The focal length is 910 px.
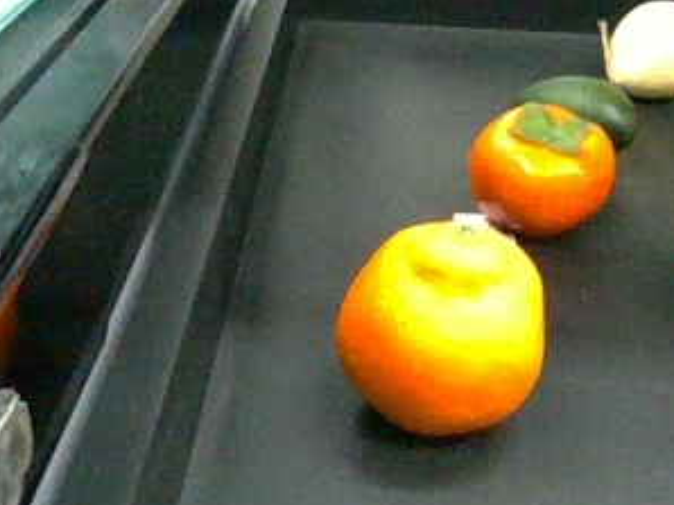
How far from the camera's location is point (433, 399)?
381 millimetres

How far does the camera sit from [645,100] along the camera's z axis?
76.9 centimetres

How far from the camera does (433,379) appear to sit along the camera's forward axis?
37.9cm

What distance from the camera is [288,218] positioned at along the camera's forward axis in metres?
0.587

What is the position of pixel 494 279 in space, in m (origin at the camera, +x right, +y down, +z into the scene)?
(0.067, 0.012, 0.389)

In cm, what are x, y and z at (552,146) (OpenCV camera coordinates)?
(13.1, -6.5, 55.2)

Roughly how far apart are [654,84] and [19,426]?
73.7 centimetres

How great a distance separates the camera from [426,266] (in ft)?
1.279

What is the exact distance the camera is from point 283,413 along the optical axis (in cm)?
41.5

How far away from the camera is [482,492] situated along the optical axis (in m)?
0.382

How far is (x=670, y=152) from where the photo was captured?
0.695m

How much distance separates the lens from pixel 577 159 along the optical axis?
1.806 feet

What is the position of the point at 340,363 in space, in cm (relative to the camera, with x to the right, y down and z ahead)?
(0.1, 5.5, 44.9)

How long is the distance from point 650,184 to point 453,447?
1.086 feet
